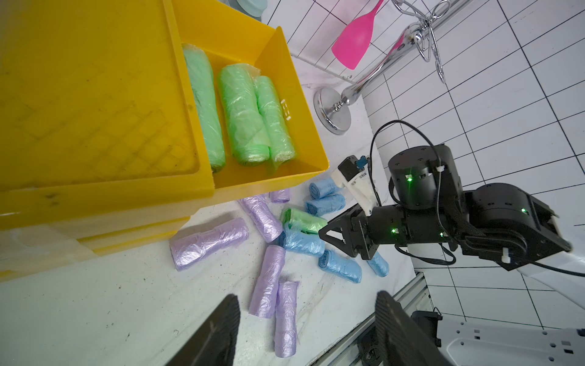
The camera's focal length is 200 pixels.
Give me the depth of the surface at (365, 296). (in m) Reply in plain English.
The depth of the surface at (365, 296) is 0.524 m.
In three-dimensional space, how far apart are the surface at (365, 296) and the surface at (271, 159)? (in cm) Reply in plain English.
Taking depth into account, the surface at (365, 296) and the surface at (271, 159) are 45.1 cm apart.
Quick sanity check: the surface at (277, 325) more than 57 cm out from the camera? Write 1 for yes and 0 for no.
0
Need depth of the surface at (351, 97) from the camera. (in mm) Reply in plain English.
Measured from the camera, the surface at (351, 97) is 589 mm away.
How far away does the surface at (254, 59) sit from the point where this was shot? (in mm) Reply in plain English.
The surface at (254, 59) has a depth from the camera of 296 mm.
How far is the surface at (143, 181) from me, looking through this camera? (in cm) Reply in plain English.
Seen from the camera, the surface at (143, 181) lies at a depth of 11.4 cm.
